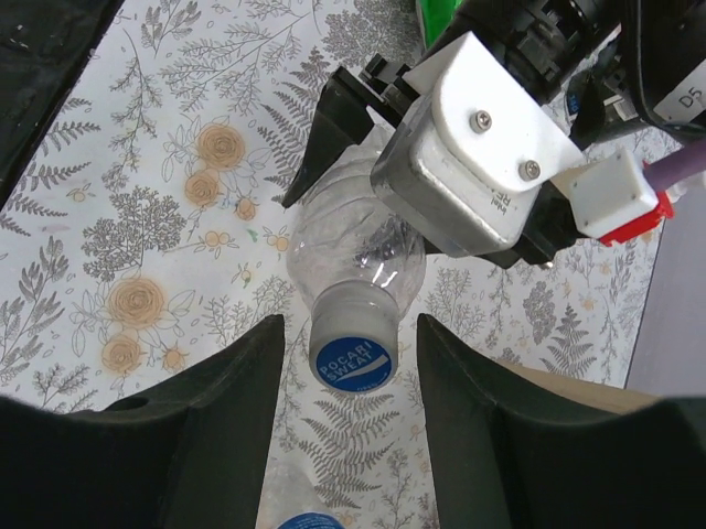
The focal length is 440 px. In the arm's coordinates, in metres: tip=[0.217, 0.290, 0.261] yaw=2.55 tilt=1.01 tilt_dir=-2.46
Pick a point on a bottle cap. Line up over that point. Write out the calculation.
Bottle cap: at (354, 314)
Where the gripper would land: (349, 324)
Offset right in the image ≈ -0.004 m
Offset up in the image ≈ 0.004 m
Image right, in the arm's axes = (cos(yaw), sin(yaw)) = (cos(2.55), sin(2.55)) = (-0.830, 0.558)
Image up, in the arm's axes = (-sin(yaw), cos(yaw)) = (-0.558, -0.830)
Move = offset right · image right + offset up · image up = -0.004 · (-0.830, 0.558) + 0.004 · (-0.558, -0.830) = (0.001, -0.006) m
Goal = tip + move = (0.217, 0.290) + (0.001, -0.006) = (0.218, 0.284) m
Length of the move = √(0.001² + (-0.006)²) = 0.006 m
Already lined up (within 0.02 m)? 0.006 < 0.02, so yes
